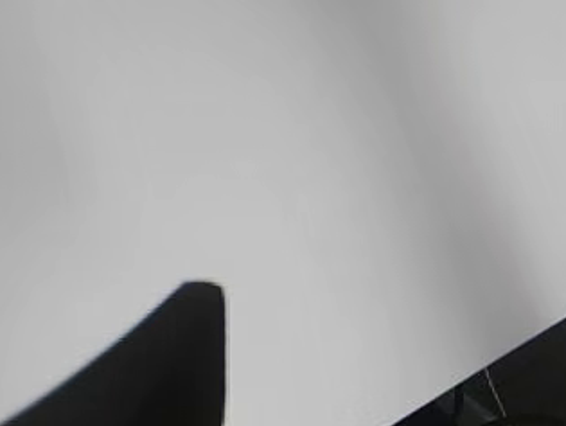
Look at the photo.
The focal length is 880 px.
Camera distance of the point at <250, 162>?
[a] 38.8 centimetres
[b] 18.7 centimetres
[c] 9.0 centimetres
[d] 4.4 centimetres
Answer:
a
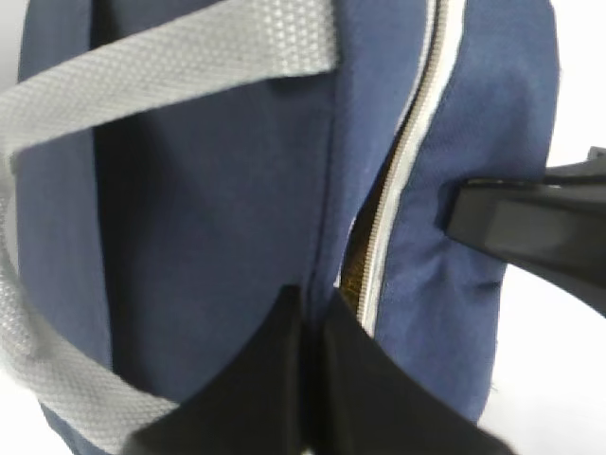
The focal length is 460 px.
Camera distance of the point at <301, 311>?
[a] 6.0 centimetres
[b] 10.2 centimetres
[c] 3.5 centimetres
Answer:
b
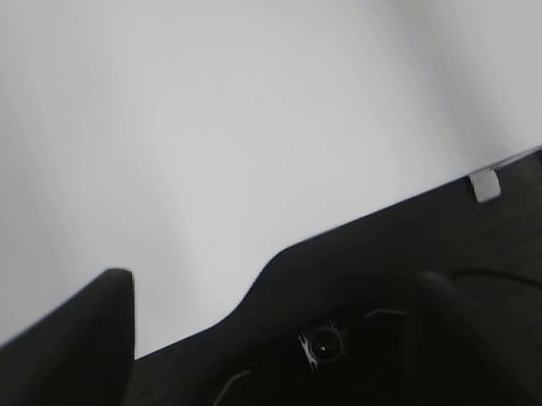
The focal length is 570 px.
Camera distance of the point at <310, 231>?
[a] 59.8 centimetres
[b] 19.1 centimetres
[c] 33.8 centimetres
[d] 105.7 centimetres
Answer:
c
